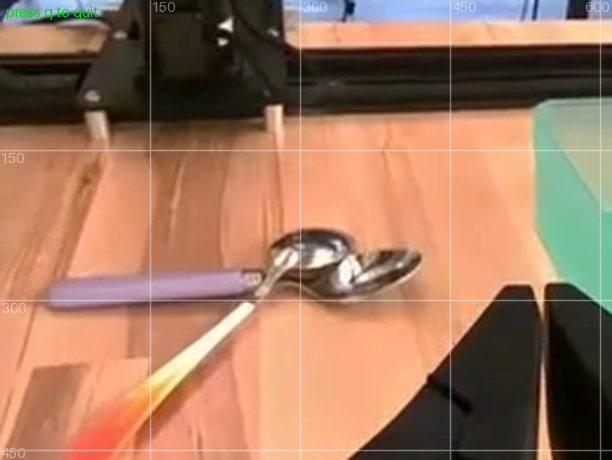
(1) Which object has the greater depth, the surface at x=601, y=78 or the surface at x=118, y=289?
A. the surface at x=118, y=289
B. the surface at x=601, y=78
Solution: B. the surface at x=601, y=78
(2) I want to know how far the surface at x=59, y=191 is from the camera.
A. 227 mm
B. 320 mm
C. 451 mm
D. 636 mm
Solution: C. 451 mm
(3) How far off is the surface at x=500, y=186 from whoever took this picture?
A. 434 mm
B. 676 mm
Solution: A. 434 mm
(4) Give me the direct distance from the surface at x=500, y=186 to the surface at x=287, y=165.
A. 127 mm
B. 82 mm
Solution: A. 127 mm
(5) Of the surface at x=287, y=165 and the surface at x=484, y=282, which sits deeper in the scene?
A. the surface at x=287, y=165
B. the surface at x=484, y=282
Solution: A. the surface at x=287, y=165
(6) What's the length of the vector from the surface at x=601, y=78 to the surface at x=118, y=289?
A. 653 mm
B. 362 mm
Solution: B. 362 mm
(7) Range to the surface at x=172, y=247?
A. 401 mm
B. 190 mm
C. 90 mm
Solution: A. 401 mm
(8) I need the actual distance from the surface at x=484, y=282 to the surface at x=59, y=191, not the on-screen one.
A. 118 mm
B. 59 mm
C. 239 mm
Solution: C. 239 mm
